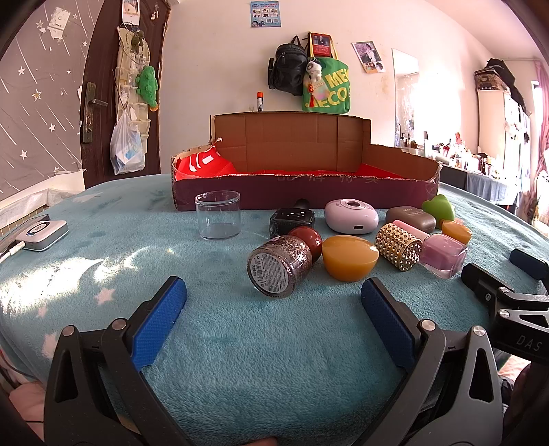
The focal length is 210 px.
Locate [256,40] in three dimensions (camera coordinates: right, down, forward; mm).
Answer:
(-111, -1213, 1054)

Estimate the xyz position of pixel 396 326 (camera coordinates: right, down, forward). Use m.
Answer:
(0.050, 0.043, 0.066)

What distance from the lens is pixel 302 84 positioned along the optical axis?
3.566ft

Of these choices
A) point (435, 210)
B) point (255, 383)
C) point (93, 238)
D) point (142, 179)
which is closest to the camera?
point (255, 383)

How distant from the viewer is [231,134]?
44.0 cm

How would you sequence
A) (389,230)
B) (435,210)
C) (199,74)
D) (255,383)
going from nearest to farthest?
(255,383)
(389,230)
(435,210)
(199,74)

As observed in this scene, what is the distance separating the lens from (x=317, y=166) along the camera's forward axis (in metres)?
0.475

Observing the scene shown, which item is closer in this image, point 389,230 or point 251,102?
point 389,230

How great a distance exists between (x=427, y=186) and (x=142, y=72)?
1306mm

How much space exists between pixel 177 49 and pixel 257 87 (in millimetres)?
680

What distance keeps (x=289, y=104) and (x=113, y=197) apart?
124.5 cm

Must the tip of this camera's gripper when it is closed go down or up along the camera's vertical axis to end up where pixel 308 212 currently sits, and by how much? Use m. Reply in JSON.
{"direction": "up", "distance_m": 0.041}

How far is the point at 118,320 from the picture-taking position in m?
0.063

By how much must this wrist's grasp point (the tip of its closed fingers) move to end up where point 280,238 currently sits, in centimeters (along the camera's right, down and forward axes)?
(0.5, -2.4, -1.1)

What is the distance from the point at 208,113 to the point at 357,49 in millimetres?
1199

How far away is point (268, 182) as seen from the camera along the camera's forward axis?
0.218 metres

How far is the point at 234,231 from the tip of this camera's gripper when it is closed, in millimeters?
62

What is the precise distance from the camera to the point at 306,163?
1.549ft

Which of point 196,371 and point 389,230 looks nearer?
point 196,371

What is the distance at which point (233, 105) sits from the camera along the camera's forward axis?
1.227 metres

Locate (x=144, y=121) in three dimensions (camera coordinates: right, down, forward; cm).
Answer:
(-72.2, -55.0, 94.5)

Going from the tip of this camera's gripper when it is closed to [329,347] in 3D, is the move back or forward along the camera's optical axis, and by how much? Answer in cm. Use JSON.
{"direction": "back", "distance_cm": 5.4}

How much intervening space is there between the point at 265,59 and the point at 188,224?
140.5 centimetres

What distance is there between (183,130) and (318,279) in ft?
4.745

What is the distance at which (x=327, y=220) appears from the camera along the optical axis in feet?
0.621

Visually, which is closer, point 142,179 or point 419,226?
point 419,226

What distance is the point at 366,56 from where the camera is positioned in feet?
3.670
